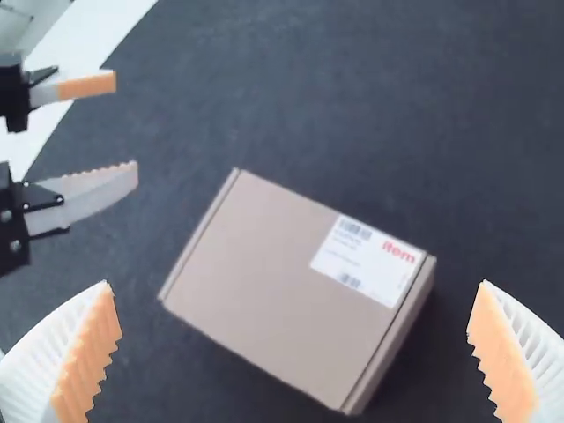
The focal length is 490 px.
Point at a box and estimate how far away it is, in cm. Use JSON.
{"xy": [295, 291], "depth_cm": 33.6}
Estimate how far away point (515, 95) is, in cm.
44.8
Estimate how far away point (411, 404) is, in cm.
36.8
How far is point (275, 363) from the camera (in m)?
0.321
